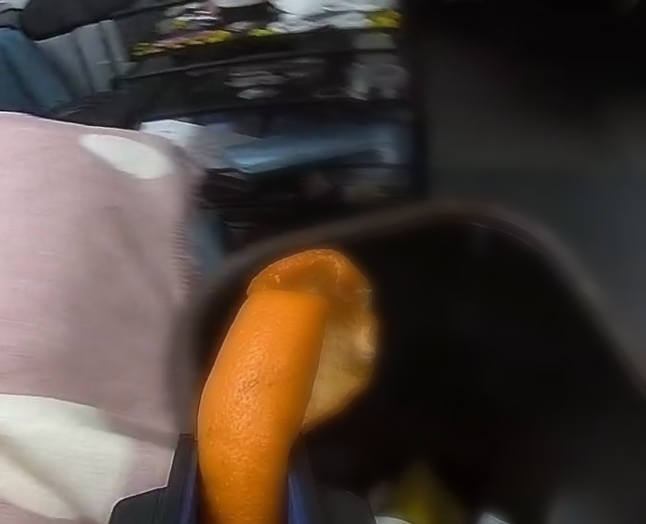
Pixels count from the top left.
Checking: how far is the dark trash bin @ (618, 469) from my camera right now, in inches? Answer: 9.4 in
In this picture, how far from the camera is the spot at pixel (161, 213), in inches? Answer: 14.0 in
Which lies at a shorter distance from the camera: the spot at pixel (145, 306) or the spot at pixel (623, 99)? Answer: the spot at pixel (145, 306)
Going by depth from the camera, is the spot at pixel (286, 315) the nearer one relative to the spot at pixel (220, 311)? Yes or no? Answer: yes
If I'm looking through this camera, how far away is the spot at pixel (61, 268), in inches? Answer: 9.8 in
